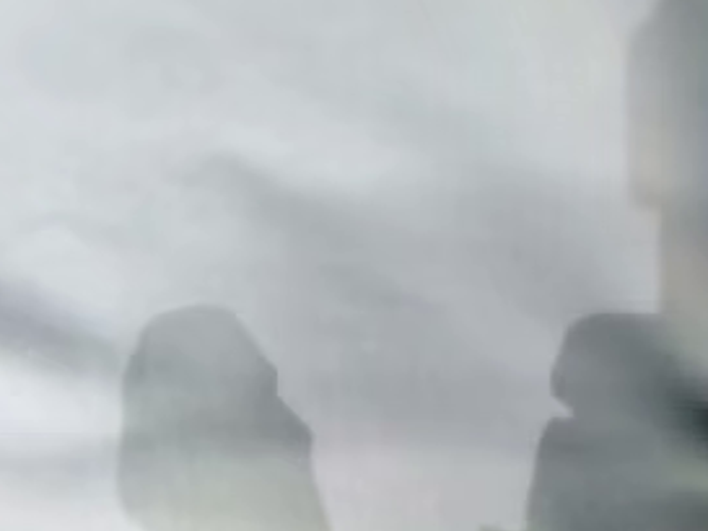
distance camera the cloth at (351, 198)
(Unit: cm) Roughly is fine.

11

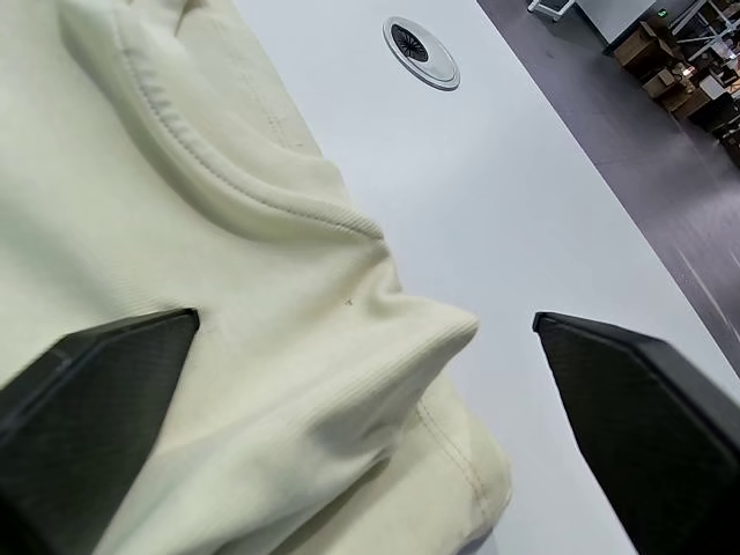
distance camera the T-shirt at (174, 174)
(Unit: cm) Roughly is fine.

10

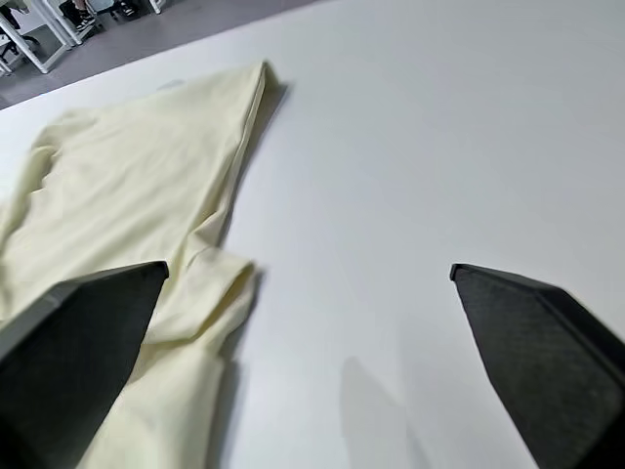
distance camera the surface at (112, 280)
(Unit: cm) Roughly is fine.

7

